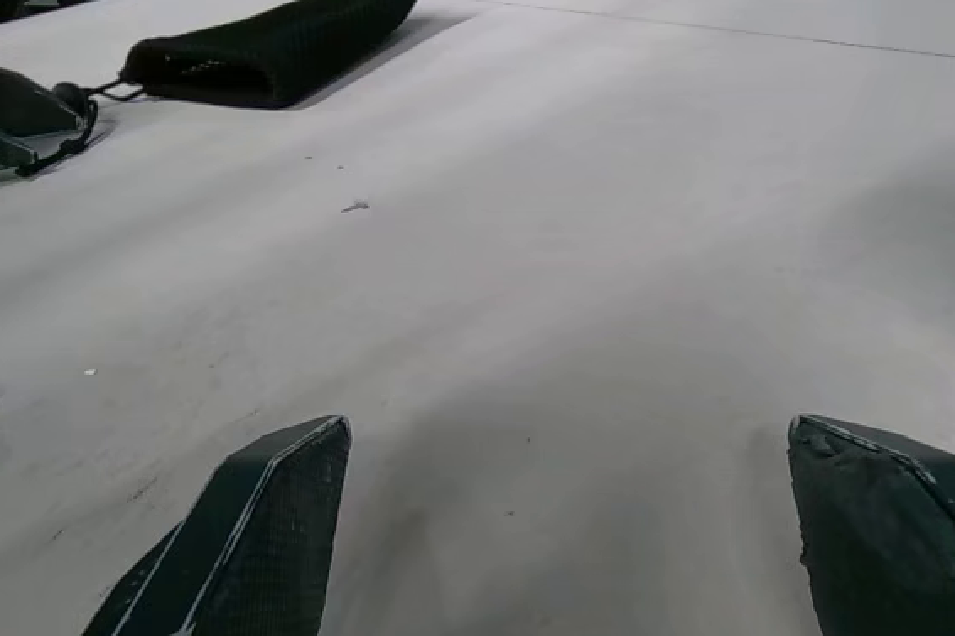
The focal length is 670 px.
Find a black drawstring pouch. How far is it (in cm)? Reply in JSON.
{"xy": [269, 59], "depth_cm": 27.0}
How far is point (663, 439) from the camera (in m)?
0.117
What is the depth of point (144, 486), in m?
0.122
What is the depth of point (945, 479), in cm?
6.8
